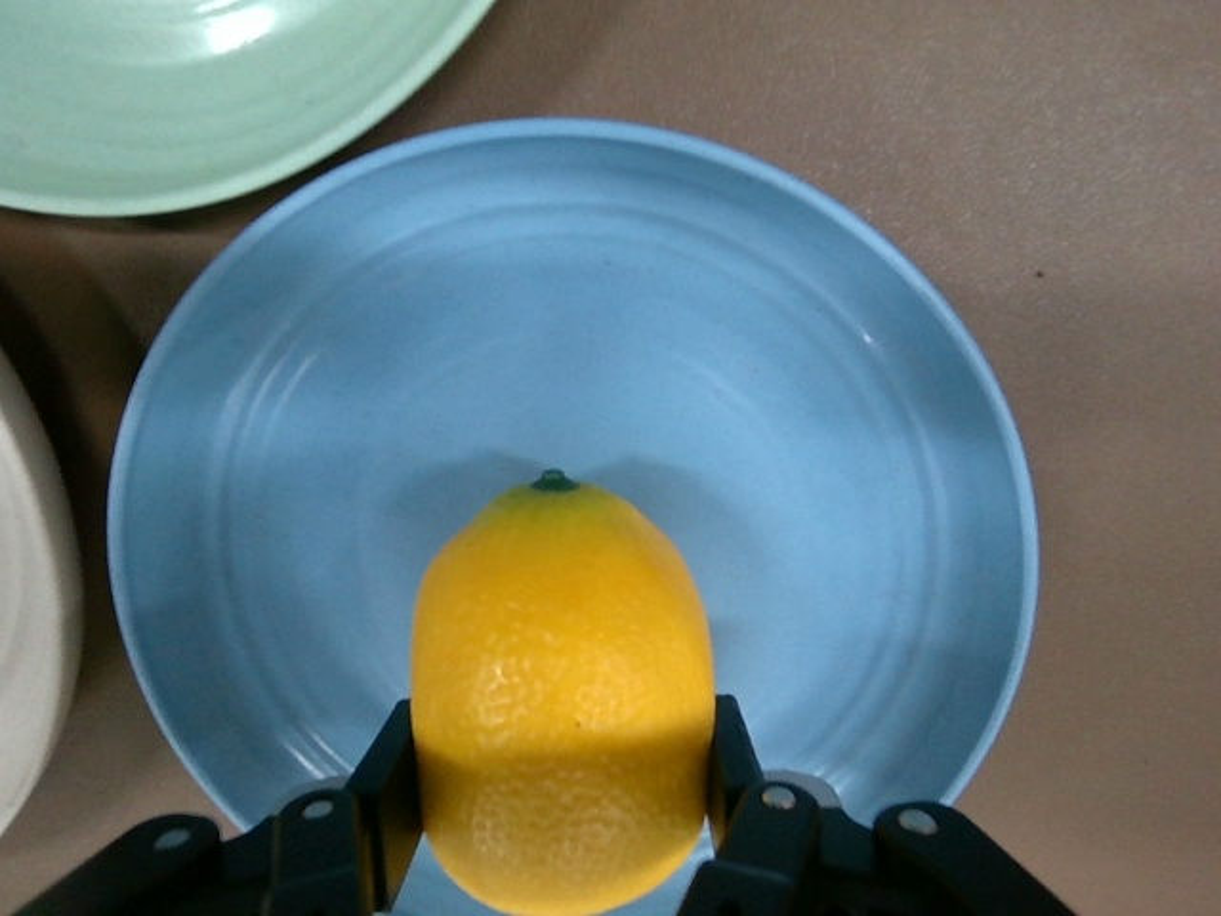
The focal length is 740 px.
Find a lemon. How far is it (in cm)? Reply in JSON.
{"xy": [565, 697], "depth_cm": 12.3}
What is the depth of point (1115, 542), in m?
0.174
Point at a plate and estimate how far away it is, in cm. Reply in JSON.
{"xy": [624, 306], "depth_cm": 15.2}
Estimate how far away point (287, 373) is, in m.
0.155
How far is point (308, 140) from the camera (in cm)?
13.4
